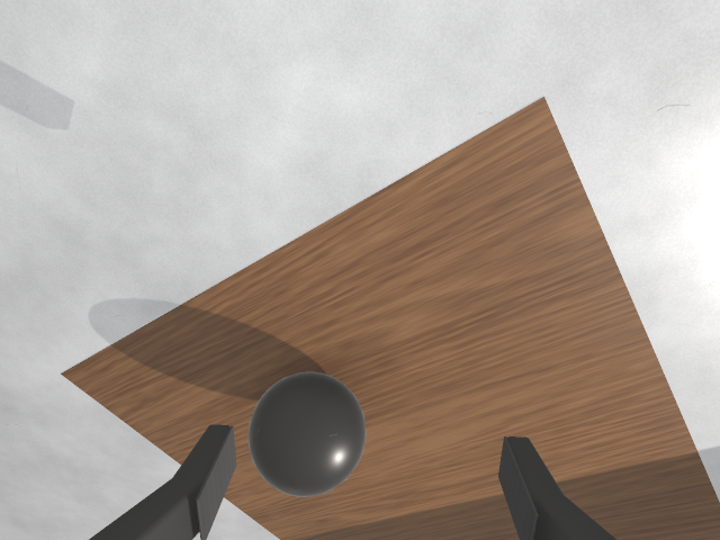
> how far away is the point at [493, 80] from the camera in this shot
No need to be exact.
6 inches, roughly.
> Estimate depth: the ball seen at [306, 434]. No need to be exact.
7 inches or so.
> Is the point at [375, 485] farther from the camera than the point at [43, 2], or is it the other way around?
The point at [375, 485] is further away.
